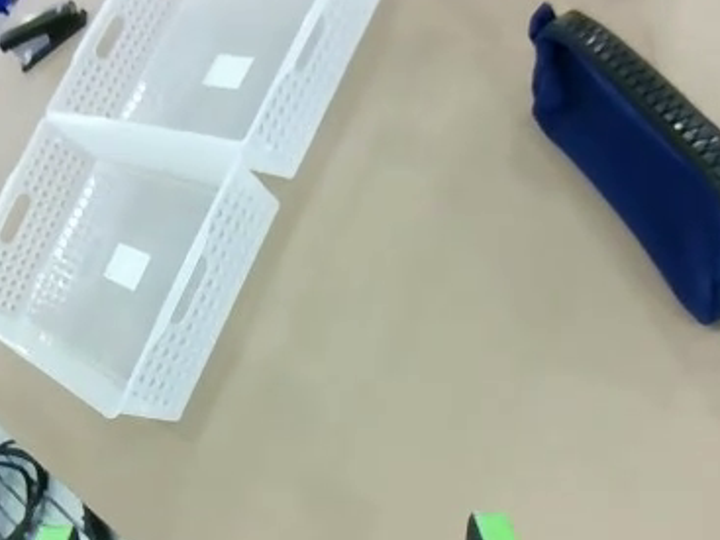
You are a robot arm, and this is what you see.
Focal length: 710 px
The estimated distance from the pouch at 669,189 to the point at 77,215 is 56 centimetres.
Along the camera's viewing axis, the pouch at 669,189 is 36 centimetres out.
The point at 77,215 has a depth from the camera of 69 centimetres.
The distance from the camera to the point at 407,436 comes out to 45 centimetres.
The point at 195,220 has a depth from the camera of 60 centimetres.
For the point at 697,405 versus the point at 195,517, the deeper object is the point at 195,517.
